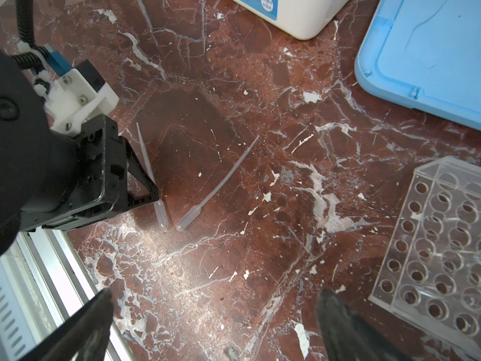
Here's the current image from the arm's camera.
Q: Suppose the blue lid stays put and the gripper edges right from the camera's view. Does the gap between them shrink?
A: yes
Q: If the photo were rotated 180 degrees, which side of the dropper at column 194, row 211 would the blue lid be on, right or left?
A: left
